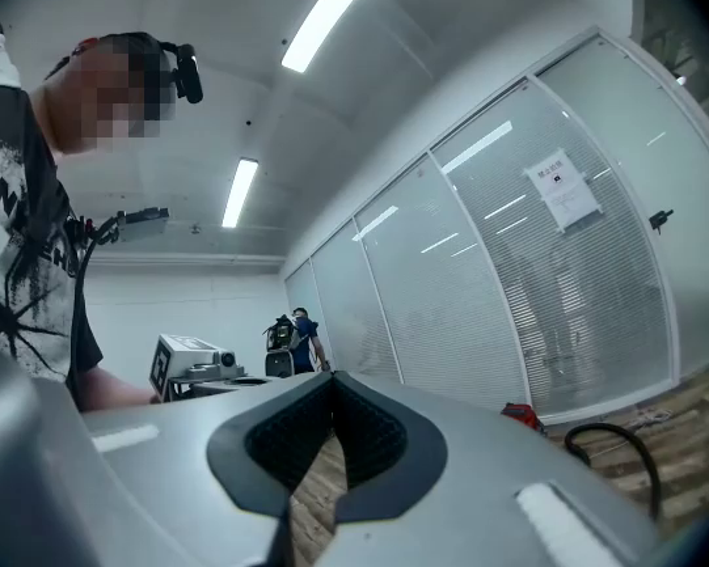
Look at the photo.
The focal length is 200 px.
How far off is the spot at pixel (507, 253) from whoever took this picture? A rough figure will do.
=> 47 in
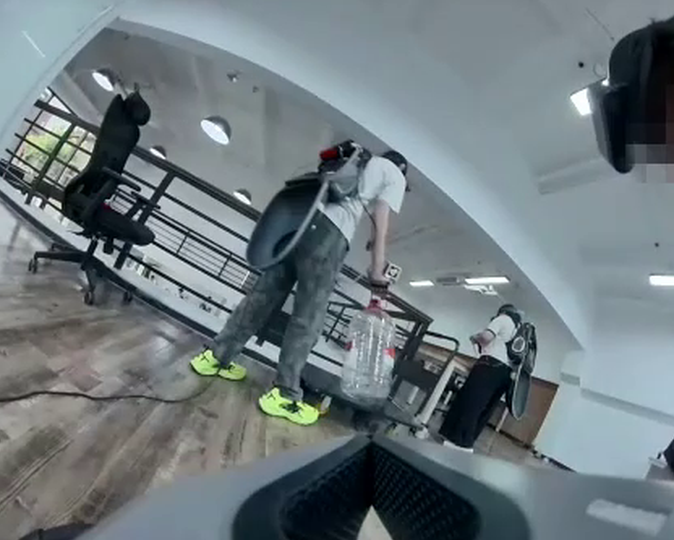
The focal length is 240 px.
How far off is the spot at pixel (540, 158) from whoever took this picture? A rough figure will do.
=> 97 in
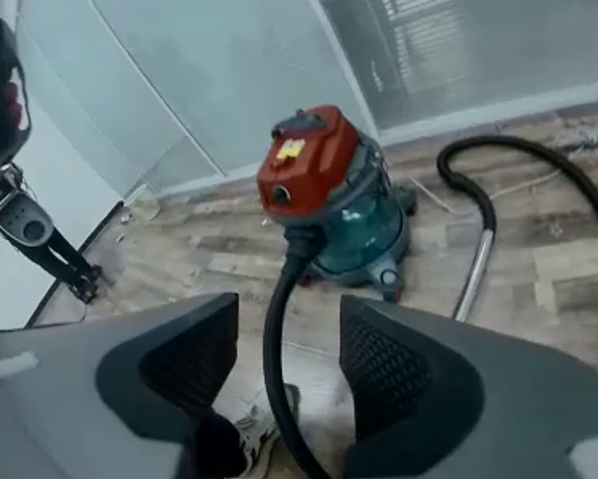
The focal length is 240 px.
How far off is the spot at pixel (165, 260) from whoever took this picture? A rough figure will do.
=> 50 in
